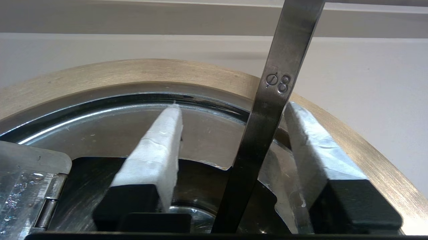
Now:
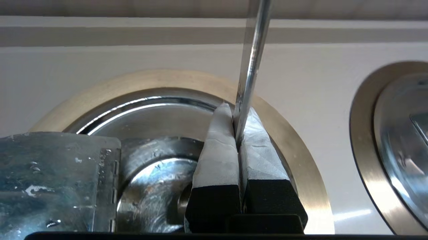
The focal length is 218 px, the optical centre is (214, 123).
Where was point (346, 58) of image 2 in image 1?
[413, 53]
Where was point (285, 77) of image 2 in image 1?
[334, 75]
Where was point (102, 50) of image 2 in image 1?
[67, 40]
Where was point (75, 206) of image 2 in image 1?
out of view
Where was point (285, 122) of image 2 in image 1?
[354, 135]
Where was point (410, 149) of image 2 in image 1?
out of view
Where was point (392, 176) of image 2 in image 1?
out of view
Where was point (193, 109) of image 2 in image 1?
[196, 114]
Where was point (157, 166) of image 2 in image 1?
hidden
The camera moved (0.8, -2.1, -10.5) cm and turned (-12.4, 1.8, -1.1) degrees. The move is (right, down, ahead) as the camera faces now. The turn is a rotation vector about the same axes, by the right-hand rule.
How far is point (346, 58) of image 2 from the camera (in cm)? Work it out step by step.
Match in image 1: (413, 53)
Lens distortion: small
Corrected for the turn = (413, 53) rotated by (12.4, -1.8, 1.1) degrees = (421, 3)
Parallax in x = 421 − 346 = 75 px
Pixels from centre = 421 − 214 = 207 px
Depth = (focal length × move right − pixels from centre × move ahead) / parallax = (218 × 0.8 − 207 × (-10.5)) / 75 = (174.4 − (-2173.5)) / 75 = 2347.9 / 75 = 31.3 cm
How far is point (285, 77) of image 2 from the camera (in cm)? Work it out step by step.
Match in image 1: (334, 75)
Lens distortion: small
Corrected for the turn = (334, 75) rotated by (12.4, -1.8, 1.1) degrees = (335, 26)
Parallax in y = 26 − 77 = -51 px
Pixels from centre = 26 − 123 = -97 px
Depth = (focal length × move down − pixels from centre × move ahead) / parallax = (218 × (-2.1) − (-97) × (-10.5)) / (-51) = (-457.8 − 1018.5) / (-51) = -1476.3 / (-51) = 28.9 cm
